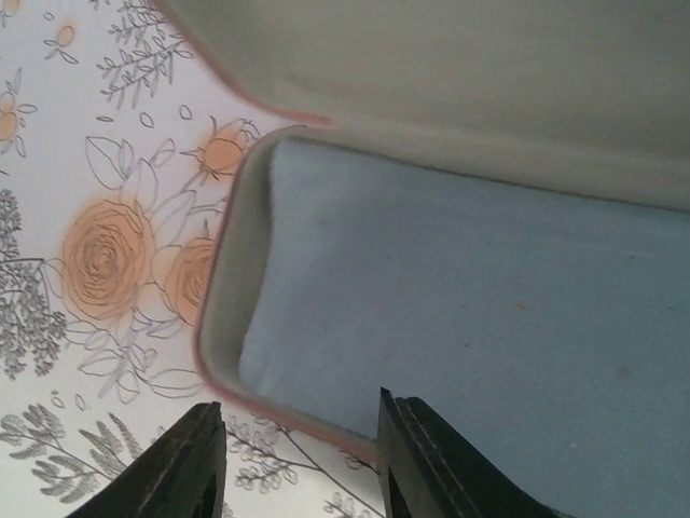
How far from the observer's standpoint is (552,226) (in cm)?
10.6

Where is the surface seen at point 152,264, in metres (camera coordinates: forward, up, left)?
(0.139, -0.002, 0.060)

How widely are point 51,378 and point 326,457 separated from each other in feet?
0.327

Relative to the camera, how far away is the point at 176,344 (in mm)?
133

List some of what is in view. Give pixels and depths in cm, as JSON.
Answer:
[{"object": "pink case", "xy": [216, 291], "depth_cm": 12.9}, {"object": "blue cloth", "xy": [512, 291], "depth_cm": 10.7}]

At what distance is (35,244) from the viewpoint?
0.512 ft

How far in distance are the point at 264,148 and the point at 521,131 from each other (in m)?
0.066

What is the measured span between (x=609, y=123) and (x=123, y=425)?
0.497ft

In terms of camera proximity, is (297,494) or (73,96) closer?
(297,494)

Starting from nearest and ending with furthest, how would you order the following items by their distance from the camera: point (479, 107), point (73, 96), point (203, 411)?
point (203, 411), point (479, 107), point (73, 96)

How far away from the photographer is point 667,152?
0.101m

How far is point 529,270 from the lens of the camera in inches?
4.19

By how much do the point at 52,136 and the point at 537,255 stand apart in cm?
16.4

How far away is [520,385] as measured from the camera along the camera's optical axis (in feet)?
0.342

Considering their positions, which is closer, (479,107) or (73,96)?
(479,107)

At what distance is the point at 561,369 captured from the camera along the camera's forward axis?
0.102m

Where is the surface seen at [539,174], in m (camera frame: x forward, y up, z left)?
(0.108, 0.019, -0.043)

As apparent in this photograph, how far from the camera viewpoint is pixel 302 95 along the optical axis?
129 millimetres
